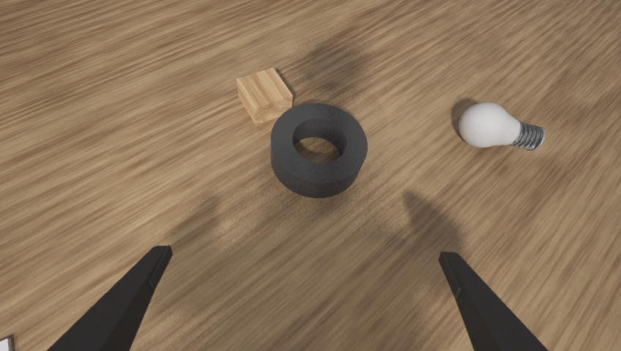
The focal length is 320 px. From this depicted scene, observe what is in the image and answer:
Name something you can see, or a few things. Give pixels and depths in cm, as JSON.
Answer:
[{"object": "bulb", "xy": [498, 128], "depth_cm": 19.8}, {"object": "block", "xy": [263, 95], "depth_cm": 20.2}]

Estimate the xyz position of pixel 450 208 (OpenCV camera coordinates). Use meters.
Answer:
(0.085, 0.020, 0.195)

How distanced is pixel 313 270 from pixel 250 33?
0.192 meters

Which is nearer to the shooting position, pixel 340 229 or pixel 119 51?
pixel 340 229

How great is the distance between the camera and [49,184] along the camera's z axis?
175mm

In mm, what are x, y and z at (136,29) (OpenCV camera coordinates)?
(-132, -111, 243)

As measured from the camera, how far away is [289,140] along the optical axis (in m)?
0.184

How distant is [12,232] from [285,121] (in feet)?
0.496

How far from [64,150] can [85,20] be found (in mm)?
120

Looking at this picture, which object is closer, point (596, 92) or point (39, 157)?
point (39, 157)

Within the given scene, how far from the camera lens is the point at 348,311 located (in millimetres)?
159

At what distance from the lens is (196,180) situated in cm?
18.6

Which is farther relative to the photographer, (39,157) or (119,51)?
(119,51)

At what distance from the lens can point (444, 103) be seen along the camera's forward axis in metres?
0.239

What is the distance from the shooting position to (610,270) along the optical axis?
186mm

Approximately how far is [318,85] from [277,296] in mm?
149

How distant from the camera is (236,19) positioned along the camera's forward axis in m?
0.261

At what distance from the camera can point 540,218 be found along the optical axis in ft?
0.652
